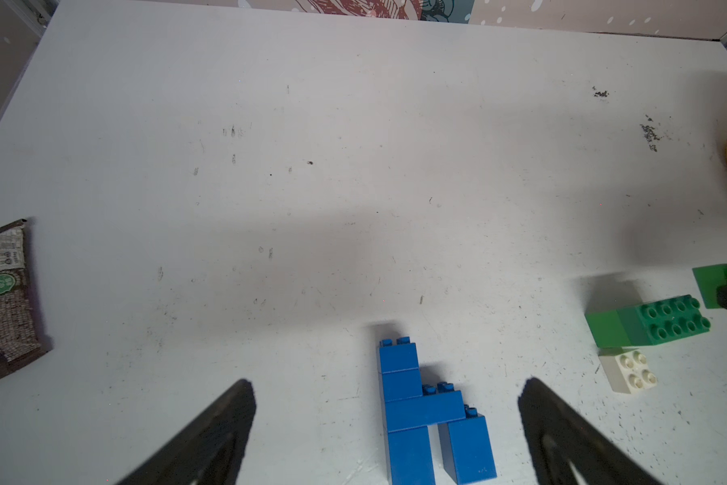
To be level with the white lego brick seen at (x=632, y=378), the gripper must still advance 10.9 cm.
Along the tool axis, the long green lego brick seen at (x=667, y=320) sits beyond the tool tip by 12.0 cm.
The off-center distance of the white lego brick seen at (x=632, y=378) from the gripper centerline is 23.1 cm to the right.
